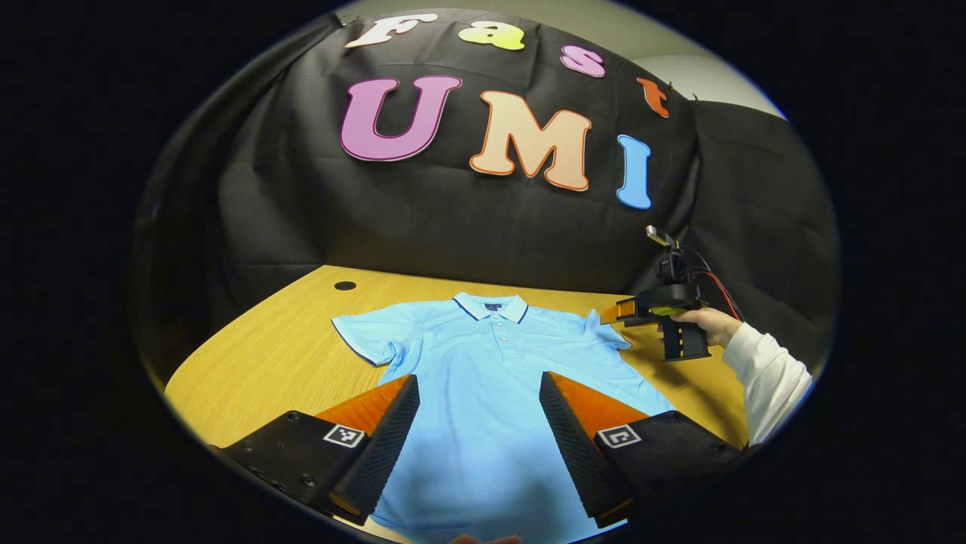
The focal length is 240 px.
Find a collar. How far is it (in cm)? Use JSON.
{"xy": [515, 308], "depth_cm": 49.3}
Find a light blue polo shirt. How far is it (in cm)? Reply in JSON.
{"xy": [501, 352], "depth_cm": 33.9}
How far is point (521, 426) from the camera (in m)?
0.202
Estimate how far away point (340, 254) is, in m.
0.579
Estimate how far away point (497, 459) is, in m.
0.158
